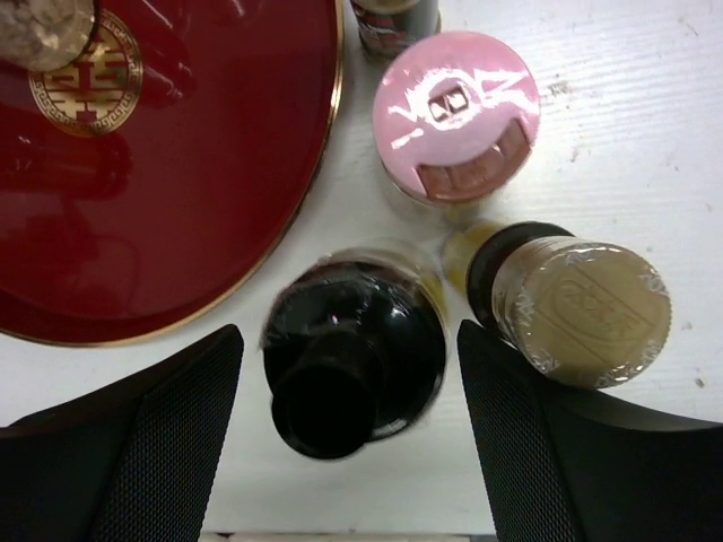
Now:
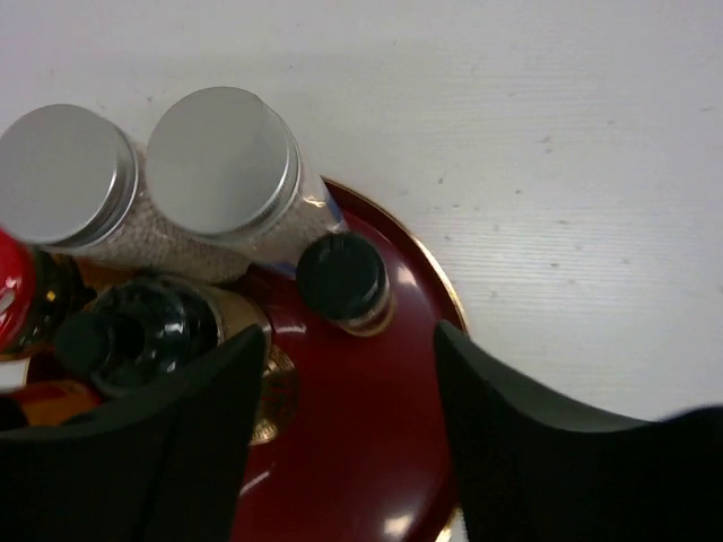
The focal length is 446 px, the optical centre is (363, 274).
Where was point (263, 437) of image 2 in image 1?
[110, 122]
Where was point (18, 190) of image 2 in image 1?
out of view
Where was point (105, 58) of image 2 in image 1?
out of view
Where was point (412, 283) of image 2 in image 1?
out of view
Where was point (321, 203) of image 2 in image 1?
out of view
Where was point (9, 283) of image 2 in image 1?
out of view
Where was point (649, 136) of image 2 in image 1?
out of view
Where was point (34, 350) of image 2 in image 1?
out of view
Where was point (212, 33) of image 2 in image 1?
out of view
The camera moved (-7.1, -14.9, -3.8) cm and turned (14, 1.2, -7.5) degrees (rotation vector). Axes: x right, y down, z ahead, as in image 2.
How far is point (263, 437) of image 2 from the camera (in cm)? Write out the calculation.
Match in image 1: (110, 122)
Lens distortion: small
Without the rotation = (110, 122) rotated by (-14, -1.2, 7.5) degrees = (127, 205)
Parallax in y = 205 - 437 = -232 px
Pixels from centre = 205 - 274 = -69 px
Depth = (focal length * move down - pixels from centre * move ahead) / parallax = (446 * (-14.9) - (-69) * (-3.8)) / (-232) = (-6645.4 - 262.2) / (-232) = -6907.6 / (-232) = 29.8 cm
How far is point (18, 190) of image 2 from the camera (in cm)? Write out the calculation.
Match in image 1: out of view, so can't triangulate
Depth ≈ 17.2 cm
